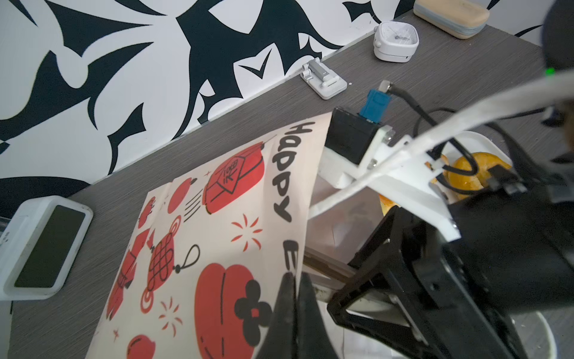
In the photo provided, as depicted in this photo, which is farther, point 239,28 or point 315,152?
point 239,28

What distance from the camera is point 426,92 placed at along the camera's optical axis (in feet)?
1.389

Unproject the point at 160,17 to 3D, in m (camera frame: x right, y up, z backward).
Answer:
(-0.219, 0.237, -0.328)

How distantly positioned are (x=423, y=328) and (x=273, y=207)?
0.098 meters

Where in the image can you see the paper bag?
[217, 232]

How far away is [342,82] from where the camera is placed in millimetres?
445

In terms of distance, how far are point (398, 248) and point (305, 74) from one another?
443mm

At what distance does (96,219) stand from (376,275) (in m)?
0.483

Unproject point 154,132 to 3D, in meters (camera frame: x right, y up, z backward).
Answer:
(-0.308, 0.081, -0.439)

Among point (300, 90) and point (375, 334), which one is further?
point (300, 90)

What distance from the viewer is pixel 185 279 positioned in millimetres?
140

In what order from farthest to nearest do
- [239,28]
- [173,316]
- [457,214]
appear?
1. [239,28]
2. [173,316]
3. [457,214]

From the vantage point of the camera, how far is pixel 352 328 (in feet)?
0.490

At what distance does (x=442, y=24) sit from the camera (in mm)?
499

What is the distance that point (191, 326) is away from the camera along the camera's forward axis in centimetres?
12.2

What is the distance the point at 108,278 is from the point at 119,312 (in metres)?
0.206

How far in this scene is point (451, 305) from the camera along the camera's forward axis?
0.299ft

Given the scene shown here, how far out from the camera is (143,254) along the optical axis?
193 millimetres
